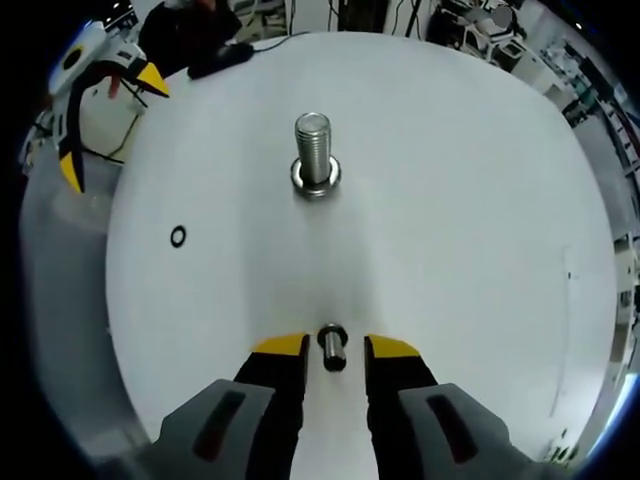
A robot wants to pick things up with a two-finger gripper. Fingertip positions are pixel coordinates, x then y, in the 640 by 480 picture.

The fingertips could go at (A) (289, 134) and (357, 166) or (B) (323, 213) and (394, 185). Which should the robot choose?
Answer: A

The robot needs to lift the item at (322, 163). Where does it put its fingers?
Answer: [[287, 132], [344, 187]]

